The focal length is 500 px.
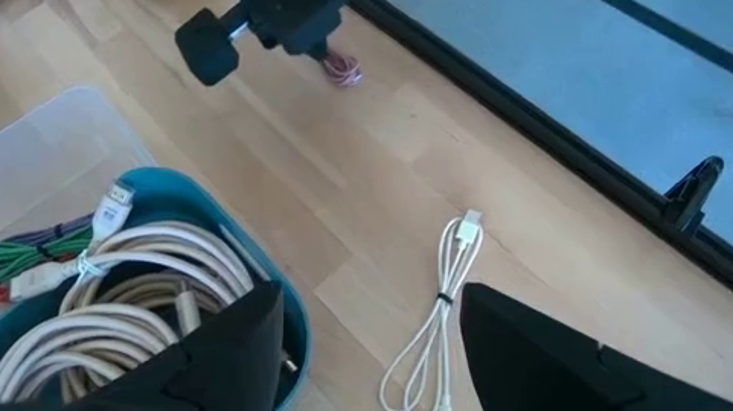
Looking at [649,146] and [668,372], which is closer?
[668,372]

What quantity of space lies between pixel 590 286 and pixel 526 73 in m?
1.294

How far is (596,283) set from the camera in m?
0.411

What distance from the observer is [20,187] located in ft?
1.457

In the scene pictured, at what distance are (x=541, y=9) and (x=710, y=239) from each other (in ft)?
4.878

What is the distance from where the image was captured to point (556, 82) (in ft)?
5.109

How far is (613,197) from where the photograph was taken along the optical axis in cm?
43.8

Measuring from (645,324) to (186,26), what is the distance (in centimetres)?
43.4

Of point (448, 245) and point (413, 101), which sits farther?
point (413, 101)

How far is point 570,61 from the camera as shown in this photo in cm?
159.5

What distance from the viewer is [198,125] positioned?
1.565 ft

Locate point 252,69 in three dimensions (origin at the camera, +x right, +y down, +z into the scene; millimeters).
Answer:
(-119, -141, 507)

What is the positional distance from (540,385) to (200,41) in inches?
15.06

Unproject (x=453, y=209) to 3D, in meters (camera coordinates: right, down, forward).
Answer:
(0.075, 0.003, 0.439)

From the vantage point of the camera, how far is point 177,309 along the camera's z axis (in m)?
0.341

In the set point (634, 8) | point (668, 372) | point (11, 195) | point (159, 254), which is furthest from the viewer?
point (634, 8)

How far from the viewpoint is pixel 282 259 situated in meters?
0.417

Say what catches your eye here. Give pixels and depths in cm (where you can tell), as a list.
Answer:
- white USB cable [436, 326]
- black frame rail [561, 139]: 45.2 cm
